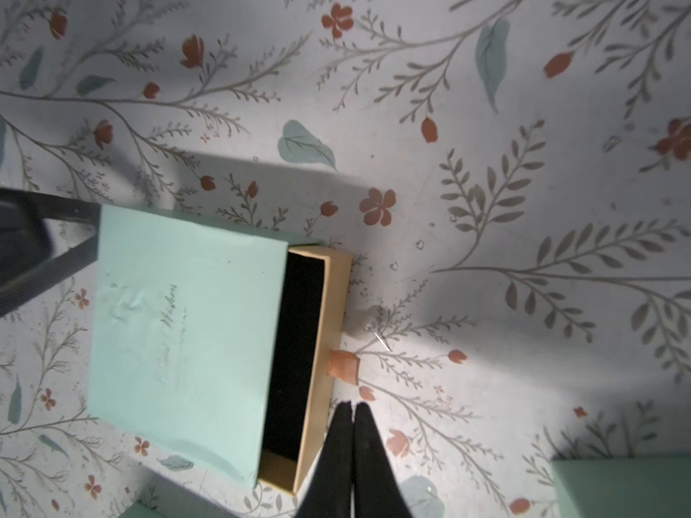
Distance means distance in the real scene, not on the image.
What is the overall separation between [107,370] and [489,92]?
197 mm

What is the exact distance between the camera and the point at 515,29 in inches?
4.33

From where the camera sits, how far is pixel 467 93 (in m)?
0.12

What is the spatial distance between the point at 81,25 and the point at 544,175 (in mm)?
267

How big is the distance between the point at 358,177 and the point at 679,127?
0.385 feet

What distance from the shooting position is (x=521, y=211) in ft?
0.37

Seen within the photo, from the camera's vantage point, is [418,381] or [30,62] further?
[30,62]

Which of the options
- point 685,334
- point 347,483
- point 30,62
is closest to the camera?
point 347,483

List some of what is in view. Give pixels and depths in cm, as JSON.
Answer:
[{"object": "small stud earring", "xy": [377, 333], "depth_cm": 13.3}]

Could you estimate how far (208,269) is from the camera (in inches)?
4.48

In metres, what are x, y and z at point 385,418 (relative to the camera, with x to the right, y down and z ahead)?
(0.018, 0.068, 0.134)

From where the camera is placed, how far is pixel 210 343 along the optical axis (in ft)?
0.38

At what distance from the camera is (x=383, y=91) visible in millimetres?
127

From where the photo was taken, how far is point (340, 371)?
0.417 ft

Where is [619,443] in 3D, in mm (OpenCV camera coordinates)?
(105, 65, 108)

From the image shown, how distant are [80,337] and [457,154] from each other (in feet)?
0.81

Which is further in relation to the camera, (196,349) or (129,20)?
(129,20)

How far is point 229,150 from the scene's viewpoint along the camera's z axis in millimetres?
152
